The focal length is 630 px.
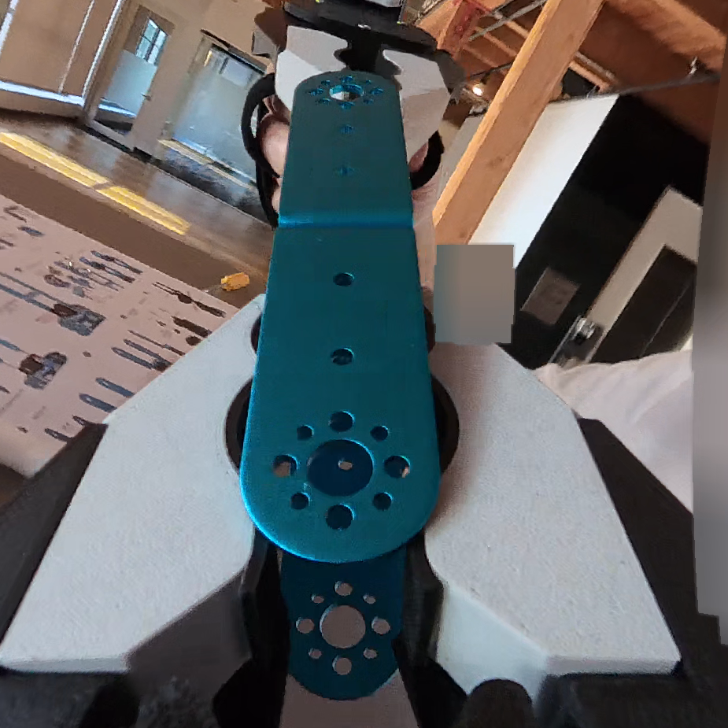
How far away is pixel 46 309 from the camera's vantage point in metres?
0.43

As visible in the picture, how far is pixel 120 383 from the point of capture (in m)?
0.40

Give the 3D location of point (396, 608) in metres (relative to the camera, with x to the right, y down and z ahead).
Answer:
(0.004, 0.033, 0.087)

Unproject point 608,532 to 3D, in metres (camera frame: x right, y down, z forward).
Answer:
(0.030, 0.020, 0.078)

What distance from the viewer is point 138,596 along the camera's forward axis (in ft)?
0.23

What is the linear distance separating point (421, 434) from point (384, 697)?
0.23 metres

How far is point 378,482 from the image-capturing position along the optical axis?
0.256 ft

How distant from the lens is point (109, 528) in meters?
0.08

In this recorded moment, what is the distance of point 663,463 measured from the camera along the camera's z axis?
0.35 metres

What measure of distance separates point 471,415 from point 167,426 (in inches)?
1.78

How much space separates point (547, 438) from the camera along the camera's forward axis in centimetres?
9.1

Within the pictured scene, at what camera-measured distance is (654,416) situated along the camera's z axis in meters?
0.37

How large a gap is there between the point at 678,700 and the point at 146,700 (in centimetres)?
5.0

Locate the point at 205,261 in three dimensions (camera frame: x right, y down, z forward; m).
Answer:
(-0.211, -0.136, 0.838)

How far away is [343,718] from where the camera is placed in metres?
0.25
